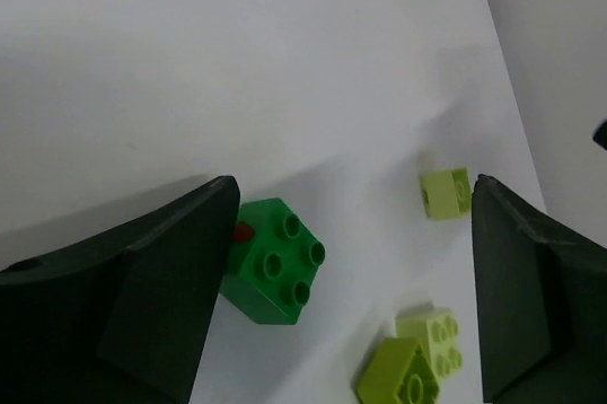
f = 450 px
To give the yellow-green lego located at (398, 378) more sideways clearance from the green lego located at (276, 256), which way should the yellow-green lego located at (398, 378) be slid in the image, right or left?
right
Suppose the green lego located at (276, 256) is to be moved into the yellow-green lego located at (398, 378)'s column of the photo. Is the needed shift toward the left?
no
